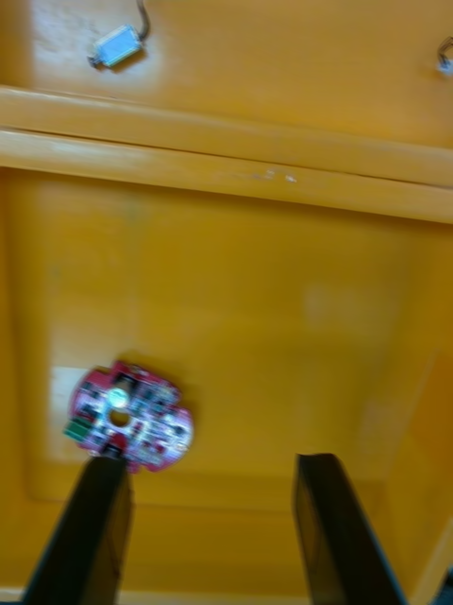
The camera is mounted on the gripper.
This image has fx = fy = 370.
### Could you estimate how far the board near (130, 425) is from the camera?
Around 27.0 centimeters

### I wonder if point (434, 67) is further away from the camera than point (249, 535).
No

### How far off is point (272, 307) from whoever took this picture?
Around 25.1 centimeters

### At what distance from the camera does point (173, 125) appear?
Around 15.2 centimeters

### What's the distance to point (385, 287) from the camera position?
Around 24.9 centimeters

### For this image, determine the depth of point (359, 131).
Around 21.3 centimeters

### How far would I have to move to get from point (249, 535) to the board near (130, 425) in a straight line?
Around 13.9 centimeters

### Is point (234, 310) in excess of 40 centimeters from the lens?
No

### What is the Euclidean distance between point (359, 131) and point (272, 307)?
Around 11.9 centimeters

